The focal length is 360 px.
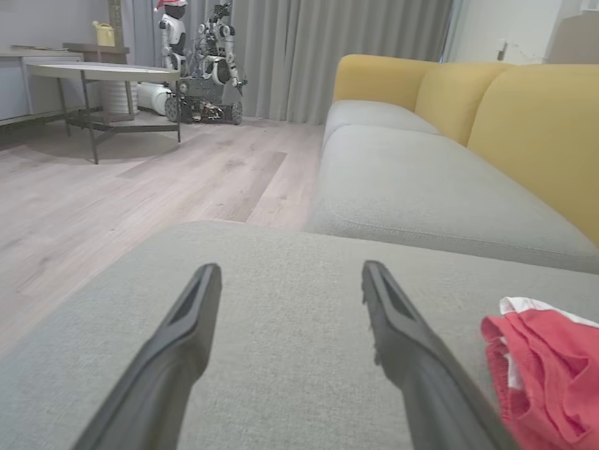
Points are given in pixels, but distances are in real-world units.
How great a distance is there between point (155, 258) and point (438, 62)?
3.782 m

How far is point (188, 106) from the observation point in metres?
3.170

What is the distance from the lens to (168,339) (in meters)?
0.074

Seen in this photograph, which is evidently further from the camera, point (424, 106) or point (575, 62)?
point (424, 106)

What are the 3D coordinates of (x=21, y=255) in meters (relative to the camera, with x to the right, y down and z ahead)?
(-0.837, 0.092, 1.033)

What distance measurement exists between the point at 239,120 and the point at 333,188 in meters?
2.774

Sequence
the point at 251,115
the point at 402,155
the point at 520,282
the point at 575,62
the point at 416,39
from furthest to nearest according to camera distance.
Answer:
the point at 251,115
the point at 416,39
the point at 575,62
the point at 402,155
the point at 520,282

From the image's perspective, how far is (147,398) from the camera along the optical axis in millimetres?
61

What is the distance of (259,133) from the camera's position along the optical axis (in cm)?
304.1

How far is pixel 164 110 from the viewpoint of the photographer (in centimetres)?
319.0

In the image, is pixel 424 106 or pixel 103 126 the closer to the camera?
pixel 103 126

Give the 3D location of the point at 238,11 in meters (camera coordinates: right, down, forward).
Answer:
(-0.584, -2.047, 3.482)

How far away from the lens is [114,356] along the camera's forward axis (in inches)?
10.96

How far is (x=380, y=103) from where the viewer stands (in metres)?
2.630

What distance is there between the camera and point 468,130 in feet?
5.421

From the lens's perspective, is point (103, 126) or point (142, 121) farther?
point (142, 121)

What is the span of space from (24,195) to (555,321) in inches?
69.55

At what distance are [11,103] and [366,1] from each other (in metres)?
2.986

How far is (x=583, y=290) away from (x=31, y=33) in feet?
10.423

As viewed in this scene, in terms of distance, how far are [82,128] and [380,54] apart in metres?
2.715

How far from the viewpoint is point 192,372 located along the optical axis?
0.078 meters

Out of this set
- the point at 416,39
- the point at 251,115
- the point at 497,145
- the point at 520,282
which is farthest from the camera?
the point at 251,115

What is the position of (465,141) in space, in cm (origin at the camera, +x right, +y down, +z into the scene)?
(75.6, -37.9, 166.0)
